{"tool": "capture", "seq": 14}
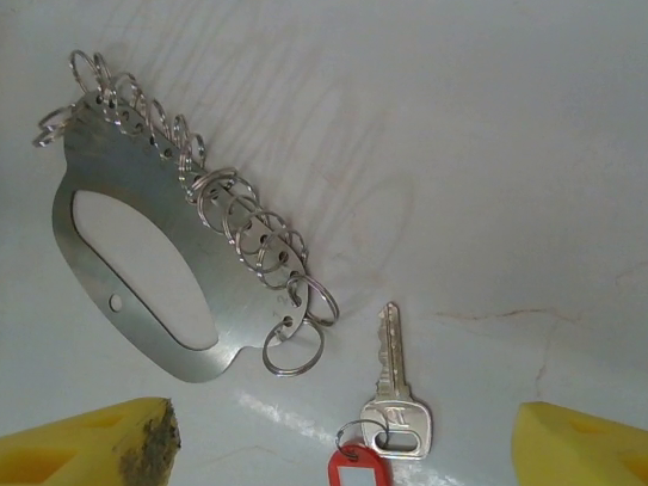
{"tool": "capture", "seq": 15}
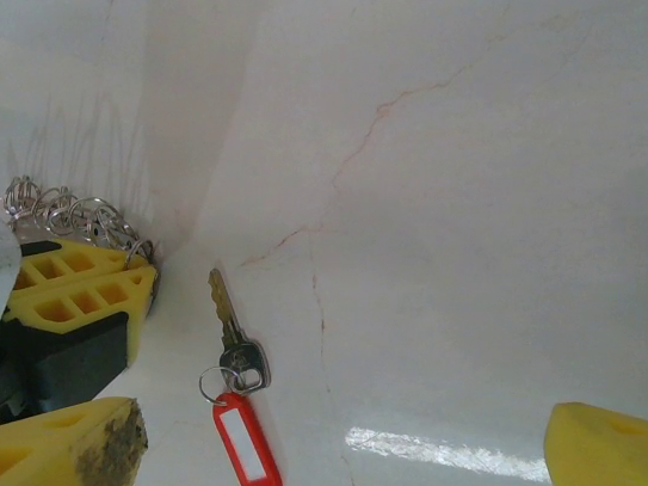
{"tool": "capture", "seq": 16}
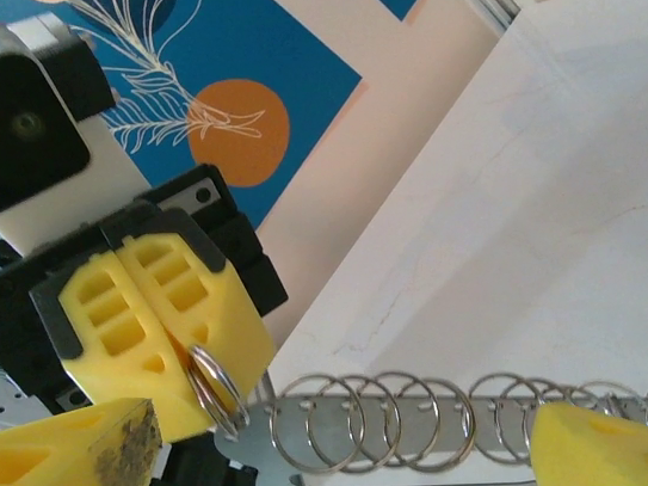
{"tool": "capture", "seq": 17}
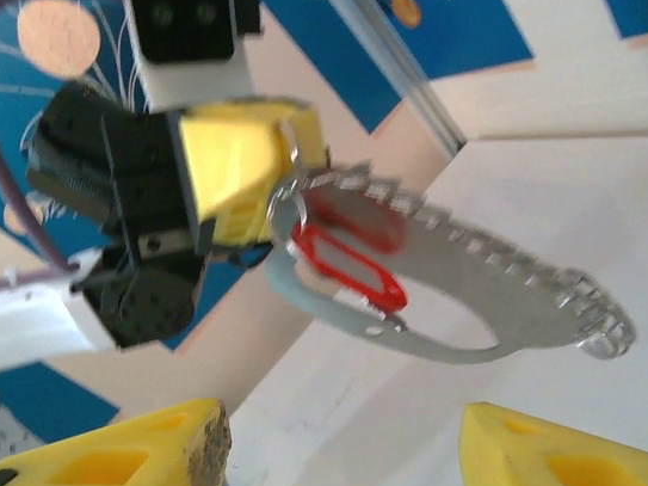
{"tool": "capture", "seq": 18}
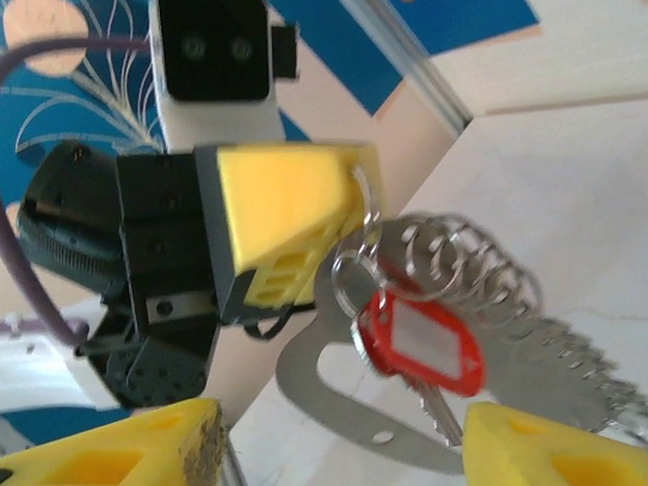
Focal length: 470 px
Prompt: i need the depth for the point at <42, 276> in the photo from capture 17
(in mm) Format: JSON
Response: {"value_mm": 320}

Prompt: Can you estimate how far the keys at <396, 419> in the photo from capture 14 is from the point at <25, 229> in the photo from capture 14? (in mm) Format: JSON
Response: {"value_mm": 204}

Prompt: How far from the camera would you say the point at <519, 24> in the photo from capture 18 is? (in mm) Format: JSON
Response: {"value_mm": 633}

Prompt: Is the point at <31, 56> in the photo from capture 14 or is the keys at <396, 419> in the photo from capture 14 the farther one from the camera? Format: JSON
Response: {"value": "point at <31, 56> in the photo from capture 14"}

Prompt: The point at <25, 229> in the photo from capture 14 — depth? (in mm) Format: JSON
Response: {"value_mm": 238}

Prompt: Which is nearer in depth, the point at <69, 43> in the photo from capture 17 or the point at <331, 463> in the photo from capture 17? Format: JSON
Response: {"value": "point at <331, 463> in the photo from capture 17"}

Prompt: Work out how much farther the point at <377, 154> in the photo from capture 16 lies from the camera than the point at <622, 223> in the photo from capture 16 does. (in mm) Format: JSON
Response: {"value_mm": 425}

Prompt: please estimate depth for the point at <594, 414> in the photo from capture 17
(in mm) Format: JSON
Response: {"value_mm": 394}

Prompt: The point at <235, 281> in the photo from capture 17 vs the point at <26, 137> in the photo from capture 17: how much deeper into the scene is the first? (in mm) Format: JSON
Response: {"value_mm": 150}

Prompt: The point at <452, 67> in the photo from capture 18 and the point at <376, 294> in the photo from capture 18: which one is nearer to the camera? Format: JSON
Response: {"value": "point at <376, 294> in the photo from capture 18"}

